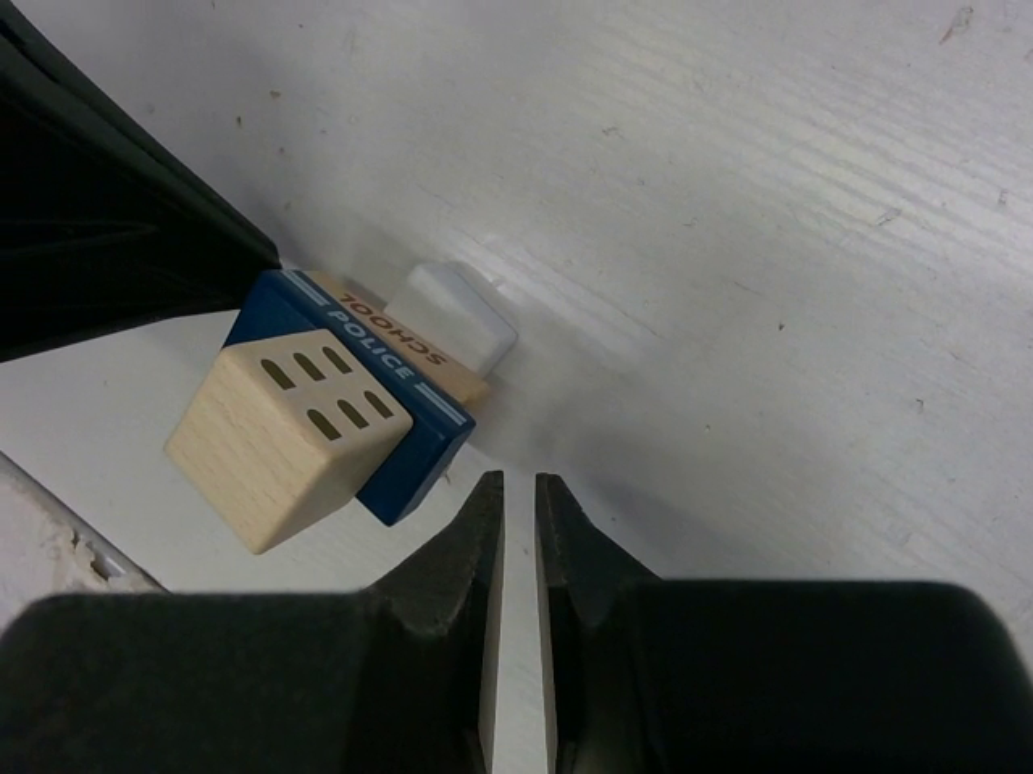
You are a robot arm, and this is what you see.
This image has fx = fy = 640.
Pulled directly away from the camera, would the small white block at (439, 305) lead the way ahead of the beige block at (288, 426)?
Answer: yes
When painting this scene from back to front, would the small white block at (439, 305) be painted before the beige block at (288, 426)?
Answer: yes
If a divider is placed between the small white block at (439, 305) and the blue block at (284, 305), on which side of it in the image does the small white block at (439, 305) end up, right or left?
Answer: right
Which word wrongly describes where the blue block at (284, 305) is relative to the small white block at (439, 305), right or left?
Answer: right
